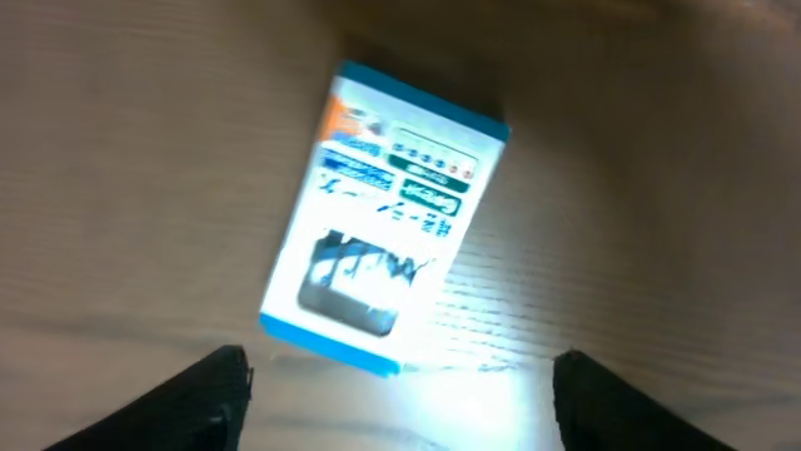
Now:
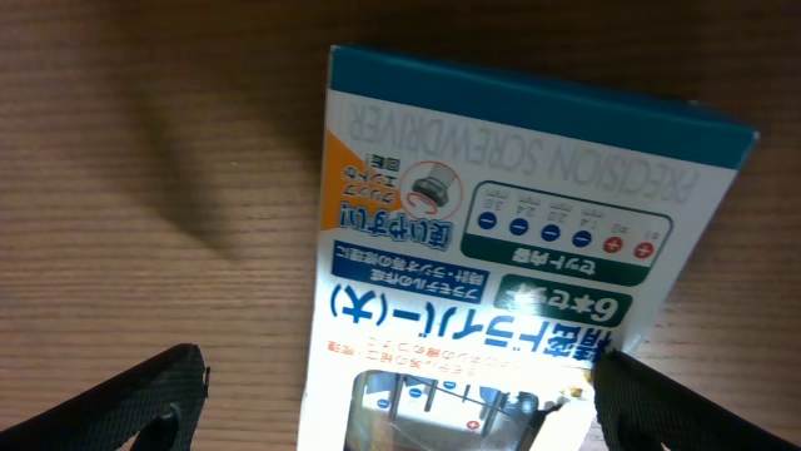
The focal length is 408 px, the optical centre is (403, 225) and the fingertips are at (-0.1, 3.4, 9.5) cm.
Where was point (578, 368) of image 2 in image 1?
[436, 242]
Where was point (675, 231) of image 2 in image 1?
[480, 166]
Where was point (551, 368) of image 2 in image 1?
[423, 239]
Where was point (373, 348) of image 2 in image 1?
[332, 212]
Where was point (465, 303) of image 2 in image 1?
[382, 191]
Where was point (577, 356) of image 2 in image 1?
[436, 234]
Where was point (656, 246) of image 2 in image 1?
[471, 173]
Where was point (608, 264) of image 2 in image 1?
[451, 179]
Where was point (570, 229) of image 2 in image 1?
[435, 158]
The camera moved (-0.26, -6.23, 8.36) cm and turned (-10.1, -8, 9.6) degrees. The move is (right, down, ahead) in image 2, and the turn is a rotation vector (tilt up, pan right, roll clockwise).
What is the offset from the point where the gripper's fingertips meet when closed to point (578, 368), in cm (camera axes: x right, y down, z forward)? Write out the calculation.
In image 1: (436, 242)
Lens distortion: small
Without the rotation = (436, 242) rotated by (10.1, 8, -9.6) degrees = (491, 159)
Shift in y = 159 - 368 = -209 px
Pixels from centre = 159 - 225 = -66 px
Depth = (focal length * move down - pixels from centre * move ahead) / shift = (408 * (-6.23) - (-66) * 8.36) / (-209) = (-2541.84 - (-551.76)) / (-209) = -1990.08 / (-209) = 9.5 cm
Right of the camera = (x - centre x) * depth / focal length = (578 - 403) * 9.5 / 408 = 4.1 cm
Down from the camera = (y - centre y) * depth / focal length = (368 - 225) * 9.5 / 408 = 3.3 cm
From the fingertips = (right, down, depth) - fingertips = (4.1, 3.3, 9.5) - (-0.1, 3.4, 9.5) = (4.2, -0.1, 0.0) cm
Between the fingers? maybe
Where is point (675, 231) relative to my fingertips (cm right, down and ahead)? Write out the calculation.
In image 1: (480, 166)
Lens distortion: small
Without the rotation = (480, 166) rotated by (10.1, 8, -9.6) degrees = (528, 68)
Shift in y = 68 - 231 = -163 px
Pixels from centre = 68 - 225 = -157 px
Depth = (focal length * move down - pixels from centre * move ahead) / shift = (408 * (-6.23) - (-157) * 8.36) / (-163) = (-2541.84 - (-1312.52)) / (-163) = -1229.32 / (-163) = 7.5 cm
Right of the camera = (x - centre x) * depth / focal length = (675 - 403) * 7.5 / 408 = 5.0 cm
Down from the camera = (y - centre y) * depth / focal length = (231 - 225) * 7.5 / 408 = 0.1 cm
From the fingertips = (right, down, depth) - fingertips = (5.0, 0.1, 7.5) - (-0.1, 3.4, 9.5) = (5.1, -3.3, -2.0) cm
Between the fingers? no
